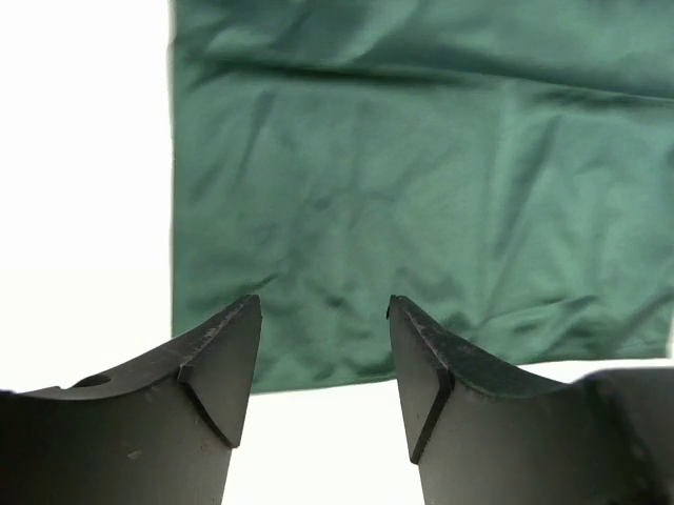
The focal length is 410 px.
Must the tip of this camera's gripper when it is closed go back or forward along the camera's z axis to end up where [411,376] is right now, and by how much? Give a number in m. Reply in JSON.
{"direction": "back", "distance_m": 0.039}

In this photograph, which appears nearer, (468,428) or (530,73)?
(468,428)

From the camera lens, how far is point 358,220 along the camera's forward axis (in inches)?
11.85

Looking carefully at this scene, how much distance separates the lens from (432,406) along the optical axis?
0.283ft

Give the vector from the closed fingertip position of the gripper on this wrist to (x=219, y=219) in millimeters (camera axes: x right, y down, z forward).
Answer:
(-74, -42, 124)

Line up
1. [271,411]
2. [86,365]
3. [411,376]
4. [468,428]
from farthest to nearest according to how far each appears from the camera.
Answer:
[271,411] > [86,365] > [411,376] > [468,428]

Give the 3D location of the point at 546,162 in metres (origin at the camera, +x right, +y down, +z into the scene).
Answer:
(0.169, -0.079, 0.336)

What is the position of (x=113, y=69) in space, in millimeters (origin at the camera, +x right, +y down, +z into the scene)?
(-134, -111, 241)

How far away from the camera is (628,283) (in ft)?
1.265

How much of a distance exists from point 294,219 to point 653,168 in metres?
0.330

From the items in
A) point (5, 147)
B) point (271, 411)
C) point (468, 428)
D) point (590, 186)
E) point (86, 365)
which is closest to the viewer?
point (468, 428)

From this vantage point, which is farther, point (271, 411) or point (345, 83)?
point (271, 411)

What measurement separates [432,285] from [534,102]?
165mm

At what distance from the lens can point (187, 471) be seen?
0.082 meters

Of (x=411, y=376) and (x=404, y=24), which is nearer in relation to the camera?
(x=411, y=376)

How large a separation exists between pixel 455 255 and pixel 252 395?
189 mm

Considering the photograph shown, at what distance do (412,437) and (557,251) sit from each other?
0.303m

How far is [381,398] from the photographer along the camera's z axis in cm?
33.4

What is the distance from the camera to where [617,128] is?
0.349 metres

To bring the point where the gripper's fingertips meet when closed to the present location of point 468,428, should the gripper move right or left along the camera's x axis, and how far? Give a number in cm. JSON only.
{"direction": "right", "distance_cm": 2.5}

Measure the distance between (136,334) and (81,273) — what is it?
0.051m

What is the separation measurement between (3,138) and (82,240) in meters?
0.069

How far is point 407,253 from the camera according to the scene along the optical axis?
316 mm

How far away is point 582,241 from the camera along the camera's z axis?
0.361 meters

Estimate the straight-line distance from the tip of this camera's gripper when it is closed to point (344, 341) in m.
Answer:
0.173

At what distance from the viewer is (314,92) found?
275 millimetres

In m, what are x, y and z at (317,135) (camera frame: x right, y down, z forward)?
(-0.015, -0.084, 0.281)
